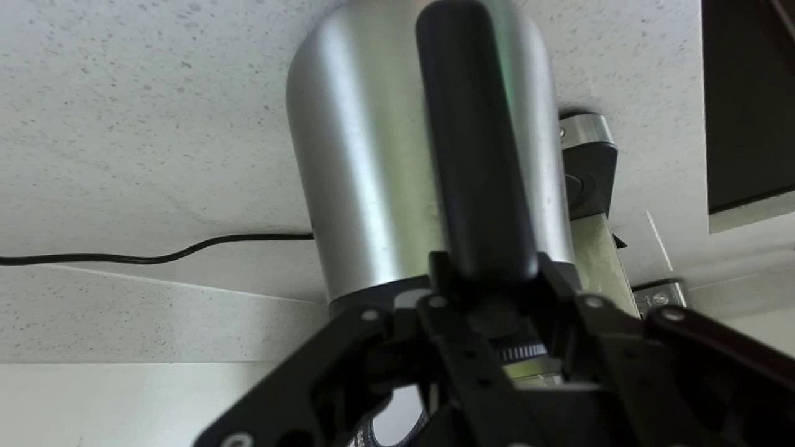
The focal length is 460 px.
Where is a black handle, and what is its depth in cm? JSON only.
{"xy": [476, 160], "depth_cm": 15.6}
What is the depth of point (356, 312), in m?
0.118
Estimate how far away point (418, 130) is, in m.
0.197
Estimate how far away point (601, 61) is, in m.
0.311
